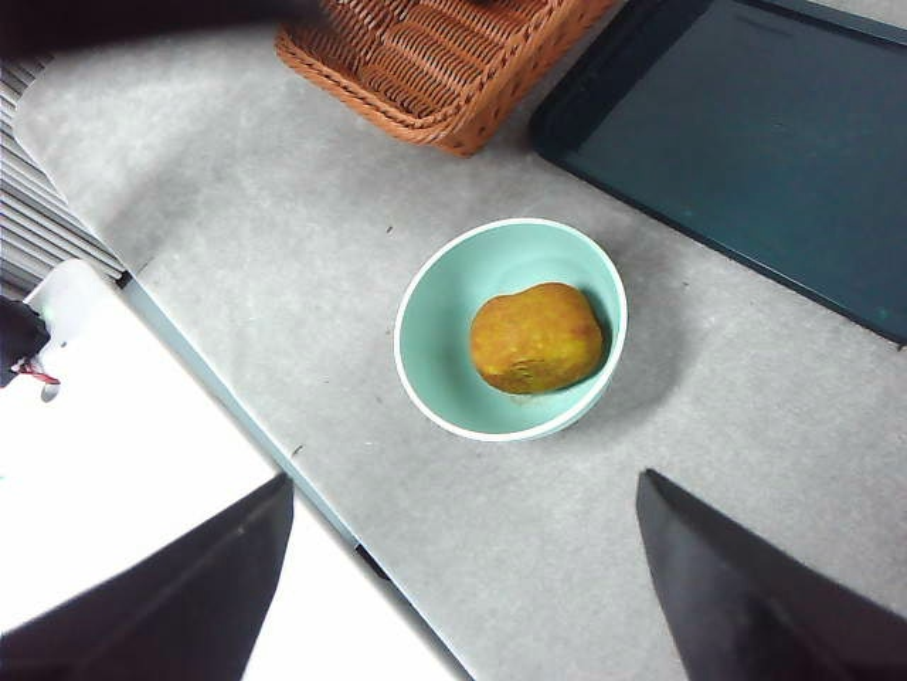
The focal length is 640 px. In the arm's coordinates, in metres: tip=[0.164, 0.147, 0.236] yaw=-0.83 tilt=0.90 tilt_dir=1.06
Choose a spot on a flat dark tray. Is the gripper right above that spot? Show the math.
Flat dark tray: pixel (739, 141)
Spot straight below the gripper: (628, 596)
Error right in the picture ~ 0.090 m
Error up in the picture ~ 0.241 m
Picture right, in the arm's axes = (cos(yaw), sin(yaw)) = (cos(-0.83), sin(-0.83)) = (0.675, -0.738)
Picture up, in the arm's axes = (-sin(yaw), cos(yaw)) = (0.738, 0.675)
Move = error right * picture right + error up * picture up = 0.090 * (0.675, -0.738) + 0.241 * (0.738, 0.675) = (0.239, 0.096) m
New position = tip + move = (0.164, 0.147) + (0.239, 0.096) = (0.403, 0.243) m
Length of the move = sqrt(0.239**2 + 0.096**2) = 0.258 m
Lined up (within 0.02 m)? 0.258 >= 0.02, so no
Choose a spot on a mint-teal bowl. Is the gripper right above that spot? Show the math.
Mint-teal bowl: pixel (424, 341)
Spot straight below the gripper: (628, 596)
Error right in the picture ~ -0.087 m
Error up in the picture ~ 0.124 m
Picture right, in the arm's axes = (cos(yaw), sin(yaw)) = (cos(-0.83), sin(-0.83)) = (0.675, -0.738)
Picture up, in the arm's axes = (-sin(yaw), cos(yaw)) = (0.738, 0.675)
Move = error right * picture right + error up * picture up = -0.087 * (0.675, -0.738) + 0.124 * (0.738, 0.675) = (0.033, 0.148) m
New position = tip + move = (0.164, 0.147) + (0.033, 0.148) = (0.197, 0.295) m
Length of the move = sqrt(0.033**2 + 0.148**2) = 0.152 m
Lined up (within 0.02 m)? 0.152 >= 0.02, so no
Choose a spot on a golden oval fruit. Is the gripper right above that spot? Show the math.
Golden oval fruit: pixel (534, 338)
Spot straight below the gripper: (628, 596)
Error right in the picture ~ -0.024 m
Error up in the picture ~ 0.113 m
Picture right, in the arm's axes = (cos(yaw), sin(yaw)) = (cos(-0.83), sin(-0.83)) = (0.675, -0.738)
Picture up, in the arm's axes = (-sin(yaw), cos(yaw)) = (0.738, 0.675)
Move = error right * picture right + error up * picture up = -0.024 * (0.675, -0.738) + 0.113 * (0.738, 0.675) = (0.067, 0.094) m
New position = tip + move = (0.164, 0.147) + (0.067, 0.094) = (0.231, 0.241) m
Length of the move = sqrt(0.067**2 + 0.094**2) = 0.115 m
Lined up (within 0.02 m)? 0.115 >= 0.02, so no
